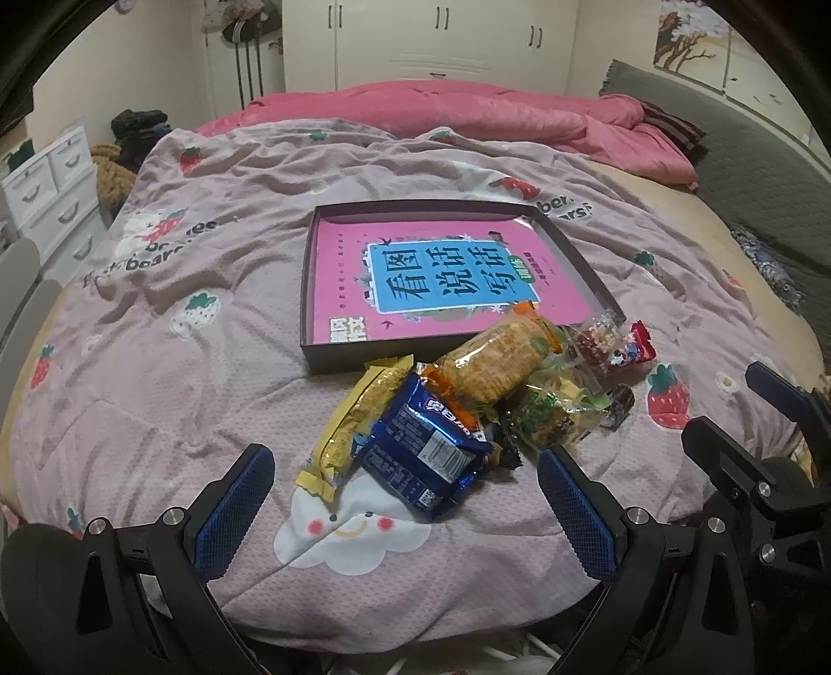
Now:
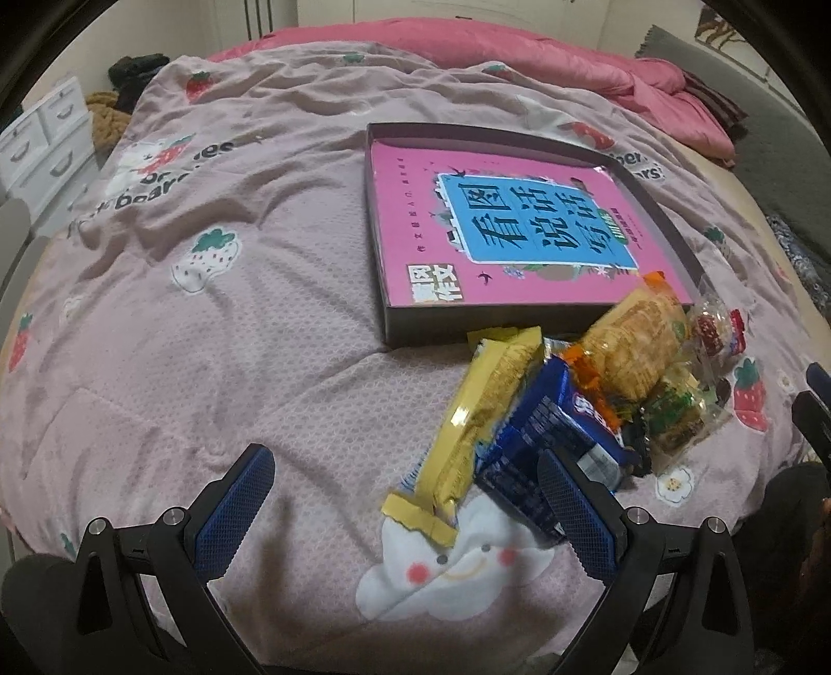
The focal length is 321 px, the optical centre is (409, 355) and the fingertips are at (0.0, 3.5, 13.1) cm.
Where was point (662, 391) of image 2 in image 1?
[528, 396]
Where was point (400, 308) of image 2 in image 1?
[310, 346]
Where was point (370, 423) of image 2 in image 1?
[292, 423]
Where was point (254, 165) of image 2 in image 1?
[230, 242]
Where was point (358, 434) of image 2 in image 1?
[283, 430]
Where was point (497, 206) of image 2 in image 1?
[411, 267]
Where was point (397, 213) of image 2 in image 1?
[329, 279]
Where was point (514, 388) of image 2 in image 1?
[388, 397]
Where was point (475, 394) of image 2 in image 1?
[353, 399]
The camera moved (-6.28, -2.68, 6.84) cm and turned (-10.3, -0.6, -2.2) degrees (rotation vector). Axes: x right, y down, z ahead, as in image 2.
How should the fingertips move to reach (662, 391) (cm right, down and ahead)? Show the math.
Same point in image 1: (528, 396)
Lens distortion: too large to triangulate
Depth: about 14.1 cm
Right of the camera: about 14.6 cm
Down from the camera: about 2.1 cm
Offset = (right, down, depth) - fingertips = (14.6, 2.1, 14.1) - (0.0, 3.5, 13.1) = (14.6, -1.4, 1.0) cm
Between the fingers? no
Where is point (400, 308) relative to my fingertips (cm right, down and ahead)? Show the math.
Same point in image 1: (310, 346)
Lens distortion: small
Without the rotation = (310, 346) rotated by (10.3, 0.6, 2.2) degrees = (313, 284)
Shift in x = 313 - 400 = -87 px
Pixels from centre = 313 - 409 = -96 px
Depth = (focal length * move right - pixels from centre * move ahead) / shift = (321 * (-6.28) - (-96) * 6.84) / (-87) = (-2015.88 - (-656.64)) / (-87) = -1359.24 / (-87) = 15.6 cm
Right of the camera = (x - centre x) * depth / focal length = (400 - 409) * 15.6 / 321 = -0.4 cm
Down from the camera = (y - centre y) * depth / focal length = (308 - 355) * 15.6 / 321 = -2.3 cm
Offset = (right, down, depth) - fingertips = (-0.4, -2.3, 15.6) - (0.0, 3.5, 13.1) = (-0.4, -5.8, 2.5) cm
Between the fingers? no
